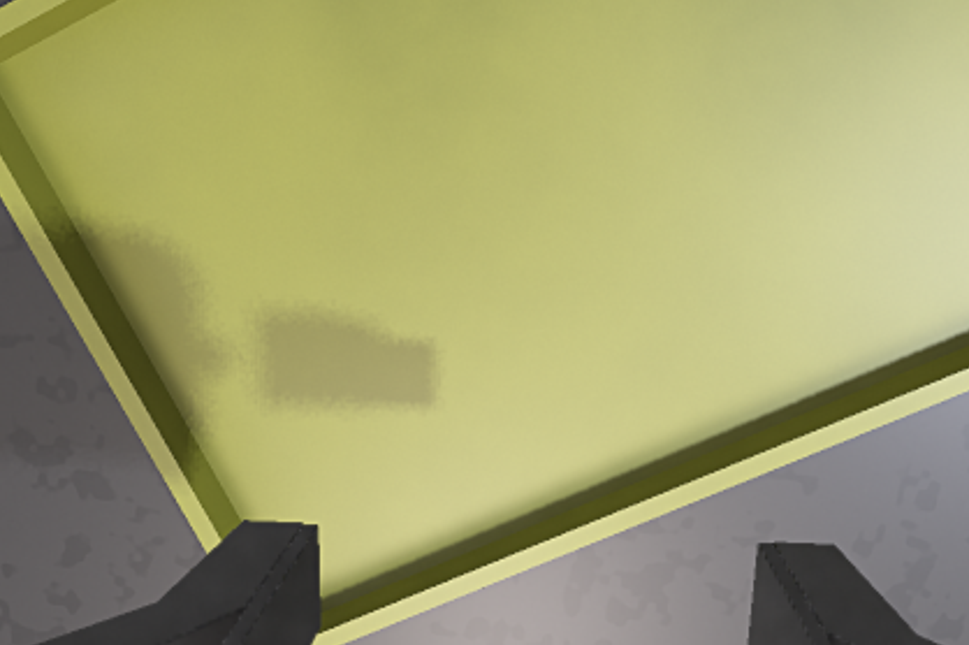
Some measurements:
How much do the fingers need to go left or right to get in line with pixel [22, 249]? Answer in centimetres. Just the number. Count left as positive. 14.7
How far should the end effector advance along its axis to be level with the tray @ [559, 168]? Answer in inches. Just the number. 4.5
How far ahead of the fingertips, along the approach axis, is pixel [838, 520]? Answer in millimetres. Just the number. 116
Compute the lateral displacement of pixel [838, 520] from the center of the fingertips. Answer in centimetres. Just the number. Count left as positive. -8.6
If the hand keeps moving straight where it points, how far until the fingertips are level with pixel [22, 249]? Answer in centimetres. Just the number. 11.9
